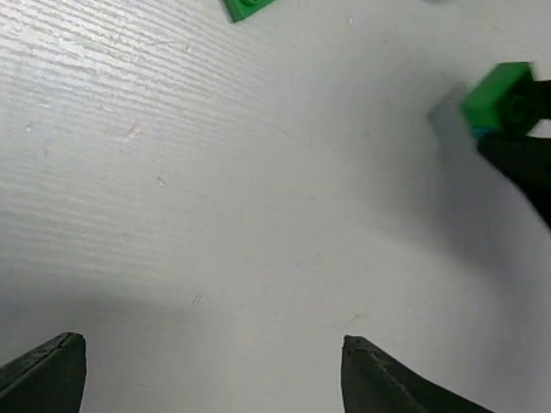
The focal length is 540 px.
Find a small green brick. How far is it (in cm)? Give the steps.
Position in the image: (504, 103)
Opposite edges: (464, 112), (538, 92)
Size in pixels = √((538 − 464)² + (112 − 92)²) = 77 px
Physical size ≈ 3.5 cm
Distance from the camera = focal length × physical size ÷ size in pixels = 540 × 3.5 ÷ 77 = 24.5 cm
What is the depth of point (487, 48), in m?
0.294
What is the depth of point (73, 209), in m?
0.230
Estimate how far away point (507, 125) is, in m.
0.259
